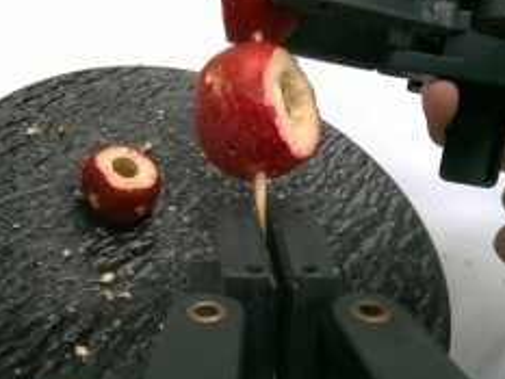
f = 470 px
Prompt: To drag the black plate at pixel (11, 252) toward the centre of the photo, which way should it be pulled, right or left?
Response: right

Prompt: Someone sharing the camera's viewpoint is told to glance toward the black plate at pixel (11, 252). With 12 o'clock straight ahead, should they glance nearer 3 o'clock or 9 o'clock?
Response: 9 o'clock

